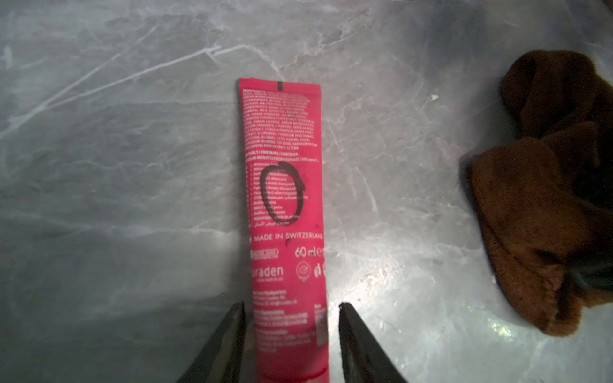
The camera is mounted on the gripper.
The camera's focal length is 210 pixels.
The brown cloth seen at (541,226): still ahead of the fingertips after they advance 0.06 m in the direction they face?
no
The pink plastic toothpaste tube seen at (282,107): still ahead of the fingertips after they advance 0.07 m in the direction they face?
no
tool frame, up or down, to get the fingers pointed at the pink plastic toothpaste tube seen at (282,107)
up
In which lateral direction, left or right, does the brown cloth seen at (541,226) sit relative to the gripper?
right
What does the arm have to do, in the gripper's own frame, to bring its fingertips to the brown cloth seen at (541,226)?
0.127 m to the right, then 0.022 m up, then 0.030 m forward
